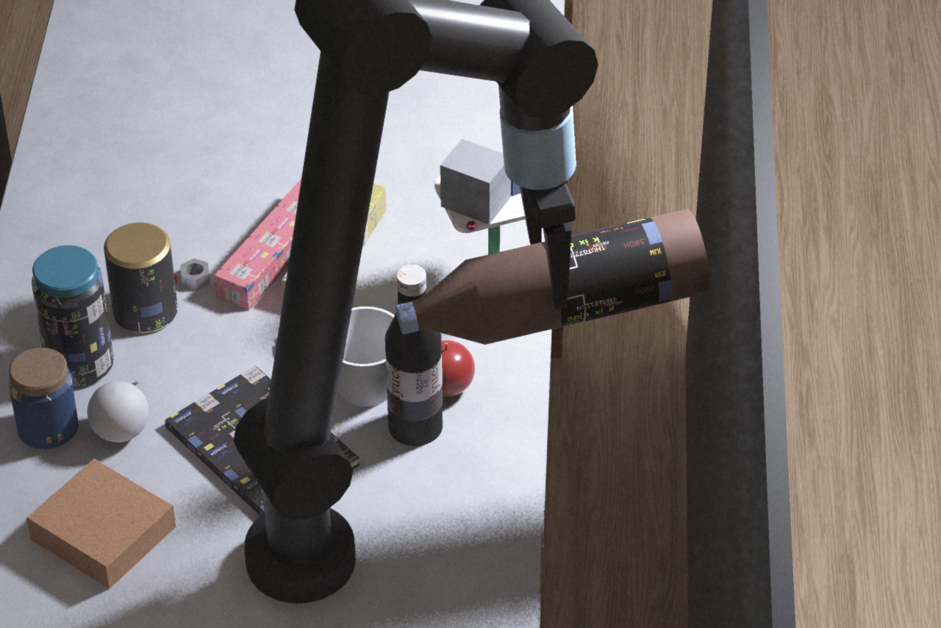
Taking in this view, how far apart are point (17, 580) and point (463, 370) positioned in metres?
0.532

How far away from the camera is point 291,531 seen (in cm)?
269.1

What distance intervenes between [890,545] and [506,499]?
1.215 m

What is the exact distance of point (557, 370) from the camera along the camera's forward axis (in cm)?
415.1

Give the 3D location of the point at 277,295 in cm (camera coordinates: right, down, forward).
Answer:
(-22.2, -2.1, 305.8)

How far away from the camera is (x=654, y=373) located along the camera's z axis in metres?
4.146

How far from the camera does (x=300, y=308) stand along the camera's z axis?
2499 millimetres

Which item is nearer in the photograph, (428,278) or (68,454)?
(68,454)

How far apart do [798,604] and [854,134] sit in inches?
40.89

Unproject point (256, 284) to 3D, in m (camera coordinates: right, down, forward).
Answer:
(-0.244, -0.033, 3.034)

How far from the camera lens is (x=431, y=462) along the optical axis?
2.877 m

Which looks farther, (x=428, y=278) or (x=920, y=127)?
(x=920, y=127)

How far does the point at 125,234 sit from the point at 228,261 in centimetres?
13.5

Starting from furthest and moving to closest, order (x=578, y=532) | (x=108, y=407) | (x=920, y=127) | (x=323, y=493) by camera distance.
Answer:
(x=920, y=127) → (x=578, y=532) → (x=108, y=407) → (x=323, y=493)

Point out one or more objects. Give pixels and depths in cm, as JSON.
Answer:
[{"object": "nut", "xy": [195, 279], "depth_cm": 305.3}]

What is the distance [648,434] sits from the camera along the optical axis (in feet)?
13.304

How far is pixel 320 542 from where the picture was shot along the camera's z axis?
8.918 ft

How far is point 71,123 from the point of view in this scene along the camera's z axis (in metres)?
3.272
